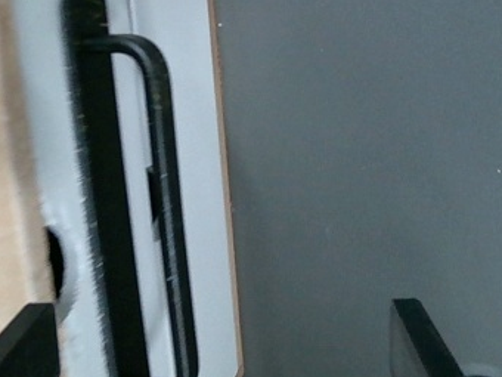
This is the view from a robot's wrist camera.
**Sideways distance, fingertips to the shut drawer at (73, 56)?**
0.063 meters left

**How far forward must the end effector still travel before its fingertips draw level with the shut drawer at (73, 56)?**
0.064 meters

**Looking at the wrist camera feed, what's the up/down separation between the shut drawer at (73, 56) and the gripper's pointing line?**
0.082 meters up

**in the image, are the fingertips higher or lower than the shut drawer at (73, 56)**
lower

